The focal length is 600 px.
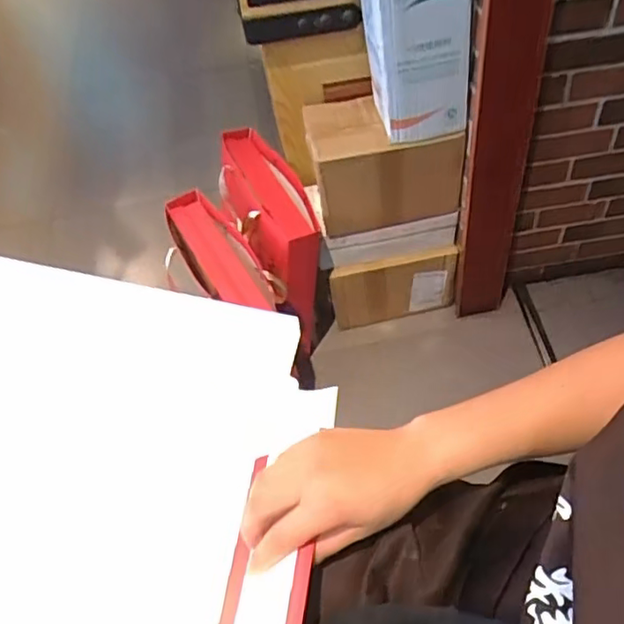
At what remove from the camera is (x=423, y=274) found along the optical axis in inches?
50.58

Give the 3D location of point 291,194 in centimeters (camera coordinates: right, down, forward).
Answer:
(-3.6, -22.1, 116.1)

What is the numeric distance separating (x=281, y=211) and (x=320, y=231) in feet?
0.262

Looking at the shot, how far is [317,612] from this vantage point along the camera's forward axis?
0.432 m

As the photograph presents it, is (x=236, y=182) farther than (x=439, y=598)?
Yes

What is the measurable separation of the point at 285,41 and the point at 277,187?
9.64 inches

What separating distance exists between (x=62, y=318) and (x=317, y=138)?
0.664 m

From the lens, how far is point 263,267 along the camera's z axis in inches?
47.55

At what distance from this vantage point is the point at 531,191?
1.139 meters

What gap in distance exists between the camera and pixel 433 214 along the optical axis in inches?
45.60

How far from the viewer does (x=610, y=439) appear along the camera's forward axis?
0.953 feet

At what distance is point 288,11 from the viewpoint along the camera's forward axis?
3.240 ft

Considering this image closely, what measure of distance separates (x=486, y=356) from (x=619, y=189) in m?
0.454

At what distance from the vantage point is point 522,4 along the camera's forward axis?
36.93 inches

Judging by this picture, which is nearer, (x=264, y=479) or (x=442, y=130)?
(x=264, y=479)

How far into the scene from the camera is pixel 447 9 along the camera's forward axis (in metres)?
0.845

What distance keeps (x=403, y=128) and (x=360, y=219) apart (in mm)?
203

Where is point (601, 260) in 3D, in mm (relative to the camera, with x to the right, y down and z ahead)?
(679, -122, 1357)

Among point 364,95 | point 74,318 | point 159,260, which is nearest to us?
point 74,318

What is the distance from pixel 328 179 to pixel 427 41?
0.279 m

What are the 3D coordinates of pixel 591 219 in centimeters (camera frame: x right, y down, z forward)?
(59.6, -19.7, 123.7)

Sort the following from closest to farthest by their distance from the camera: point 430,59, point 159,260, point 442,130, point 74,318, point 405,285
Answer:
point 74,318
point 430,59
point 442,130
point 405,285
point 159,260

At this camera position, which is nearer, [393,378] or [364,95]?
[364,95]
